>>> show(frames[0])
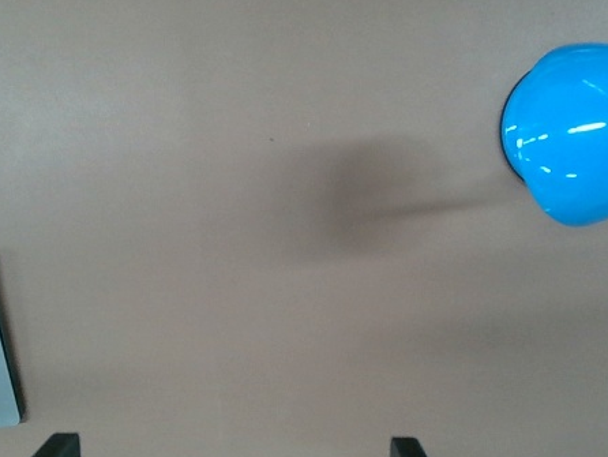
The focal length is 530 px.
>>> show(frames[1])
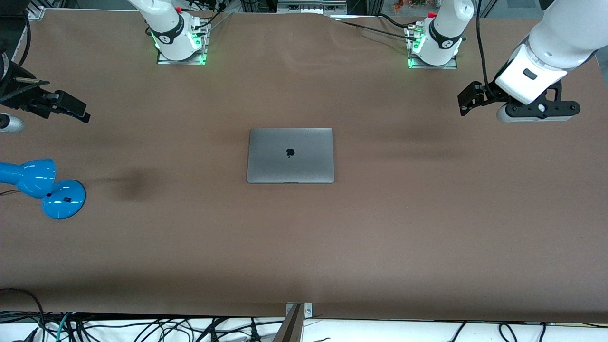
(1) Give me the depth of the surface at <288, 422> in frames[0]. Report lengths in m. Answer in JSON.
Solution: {"result_m": 0.601}
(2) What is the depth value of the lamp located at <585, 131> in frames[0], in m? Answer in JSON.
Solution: {"result_m": 0.332}
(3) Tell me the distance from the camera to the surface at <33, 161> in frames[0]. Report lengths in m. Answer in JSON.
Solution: {"result_m": 0.554}
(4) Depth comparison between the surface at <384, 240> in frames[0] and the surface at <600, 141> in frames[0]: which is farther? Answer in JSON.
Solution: {"result": "surface at <384, 240> in frames[0]"}
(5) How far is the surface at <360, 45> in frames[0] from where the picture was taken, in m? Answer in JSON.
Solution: {"result_m": 0.553}
